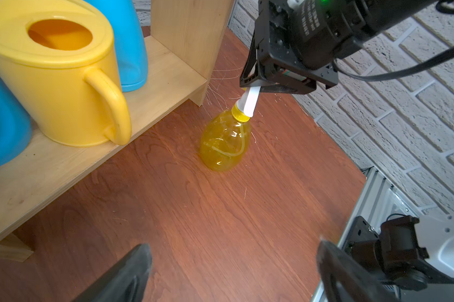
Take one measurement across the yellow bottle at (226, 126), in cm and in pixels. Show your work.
Physical span ≈ 7.4 cm
Edge pixels: (209, 123), (250, 131)
Span in pixels = √((250 - 209)² + (131 - 123)²) = 42 px
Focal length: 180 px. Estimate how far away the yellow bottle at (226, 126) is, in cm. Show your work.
Depth = focal length · physical span / span in pixels = 180 · 7.4 / 42 = 31.7 cm
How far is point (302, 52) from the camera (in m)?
0.164
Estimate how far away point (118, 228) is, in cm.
26.2
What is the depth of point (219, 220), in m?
0.321
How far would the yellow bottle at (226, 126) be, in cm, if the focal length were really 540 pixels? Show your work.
Depth = focal length · physical span / span in pixels = 540 · 7.4 / 42 = 95.1 cm
